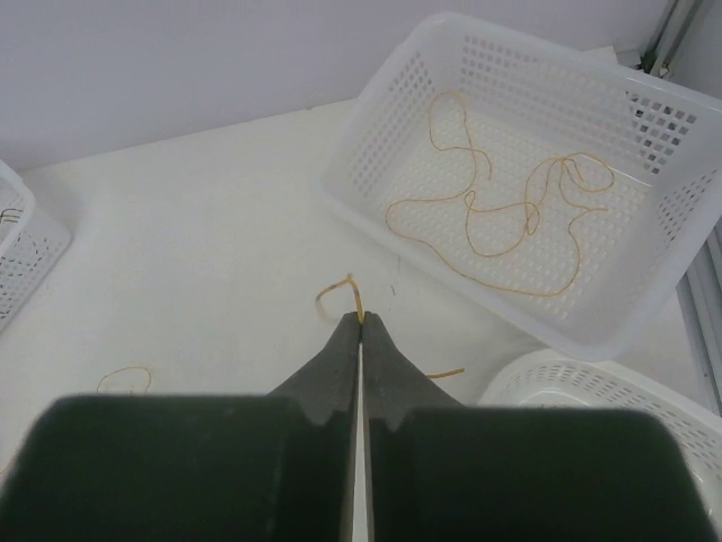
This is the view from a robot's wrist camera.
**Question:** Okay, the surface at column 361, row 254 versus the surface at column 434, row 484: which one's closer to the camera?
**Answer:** surface at column 434, row 484

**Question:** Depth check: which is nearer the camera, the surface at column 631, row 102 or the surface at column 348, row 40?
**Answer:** surface at column 631, row 102

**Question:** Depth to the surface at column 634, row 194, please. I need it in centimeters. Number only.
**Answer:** 47.4

